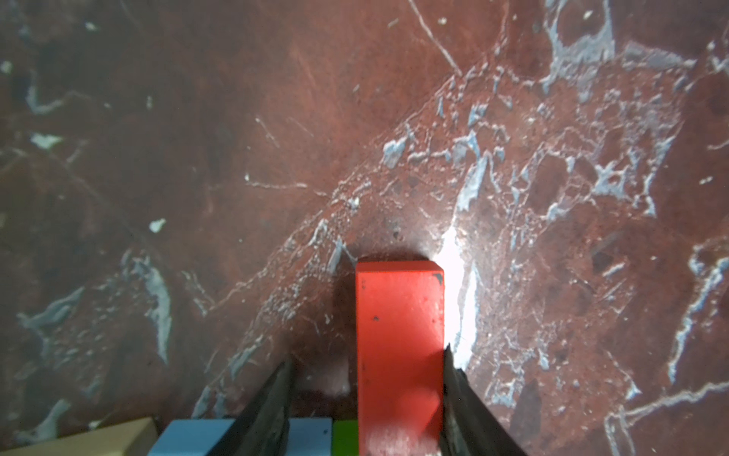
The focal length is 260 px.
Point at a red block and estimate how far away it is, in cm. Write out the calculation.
Position in the image: (398, 287)
Edges: (357, 358), (442, 358)
Apparent size = 442 − 357 = 85 px
True size ≈ 2.8 cm
Distance from the camera = focal length × true size ÷ apparent size = 260 × 2.8 ÷ 85 = 8.6 cm
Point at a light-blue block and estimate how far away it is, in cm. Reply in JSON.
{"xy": [188, 437], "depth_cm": 8.9}
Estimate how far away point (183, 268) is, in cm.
9.1
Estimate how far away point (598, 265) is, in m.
0.107
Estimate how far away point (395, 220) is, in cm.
9.6
